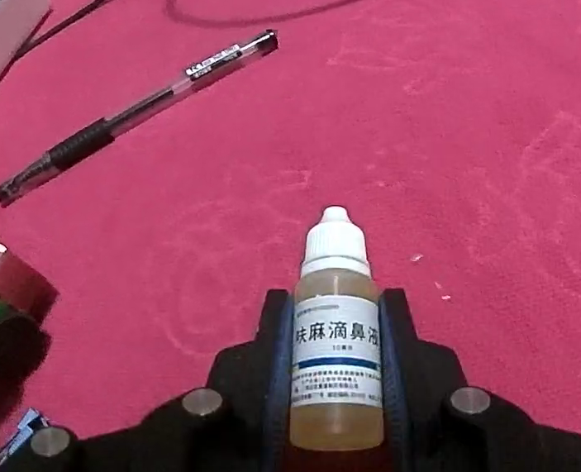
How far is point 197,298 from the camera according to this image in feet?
0.501

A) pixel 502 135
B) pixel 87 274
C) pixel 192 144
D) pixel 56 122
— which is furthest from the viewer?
pixel 56 122

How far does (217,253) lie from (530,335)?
0.095 m

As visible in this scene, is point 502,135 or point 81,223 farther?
point 81,223

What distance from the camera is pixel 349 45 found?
0.654ft

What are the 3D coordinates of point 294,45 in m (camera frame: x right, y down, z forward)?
(0.001, -0.082, 0.210)

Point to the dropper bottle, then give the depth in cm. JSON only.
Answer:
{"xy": [337, 340], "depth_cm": 10.7}

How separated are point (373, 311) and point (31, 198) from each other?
0.167 metres

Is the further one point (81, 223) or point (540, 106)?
point (81, 223)

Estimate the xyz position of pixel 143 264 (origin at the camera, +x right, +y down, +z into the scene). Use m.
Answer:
(-0.049, 0.010, 0.167)

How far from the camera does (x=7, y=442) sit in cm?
14.0

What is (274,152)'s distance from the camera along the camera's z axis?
17.7 centimetres

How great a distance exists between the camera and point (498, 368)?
0.374 feet

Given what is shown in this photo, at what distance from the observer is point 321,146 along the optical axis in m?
0.172

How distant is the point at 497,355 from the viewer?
0.116 m

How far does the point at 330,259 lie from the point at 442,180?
2.00 inches

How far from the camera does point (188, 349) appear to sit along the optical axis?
5.66 inches

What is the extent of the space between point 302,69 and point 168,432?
159mm
